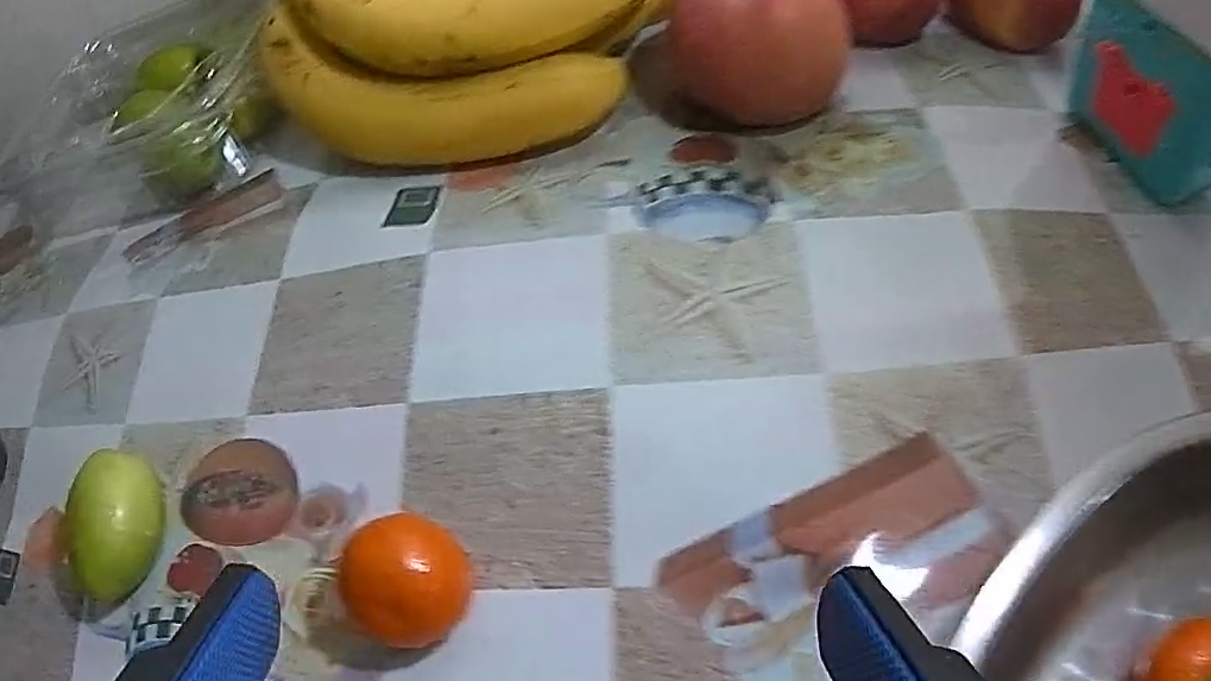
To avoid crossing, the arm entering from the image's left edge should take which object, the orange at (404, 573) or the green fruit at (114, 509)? The green fruit.
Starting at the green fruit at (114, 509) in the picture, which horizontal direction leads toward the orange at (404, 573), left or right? Right.
